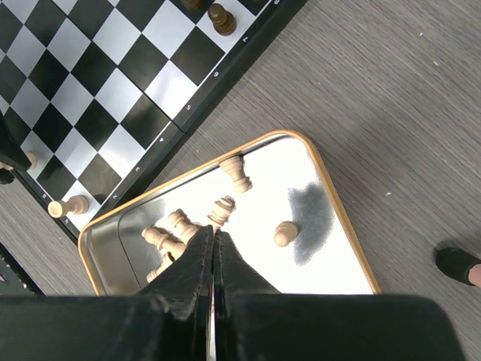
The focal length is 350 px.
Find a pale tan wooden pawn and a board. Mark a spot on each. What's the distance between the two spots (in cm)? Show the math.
Pale tan wooden pawn: pixel (60, 207), depth ~ 27.4 cm
Board: pixel (109, 73), depth ~ 28.3 cm
Gap in the image plane ~ 11.4 cm
Depth gap = 28.3 - 27.4 = 0.9 cm
Straight-line distance = sqrt(gap in the image plane**2 + depth gap**2) = sqrt(11.4**2 + 0.9**2) = 11.4 cm
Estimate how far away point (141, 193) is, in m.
0.30
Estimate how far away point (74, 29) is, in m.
0.29
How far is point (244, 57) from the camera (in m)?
0.26
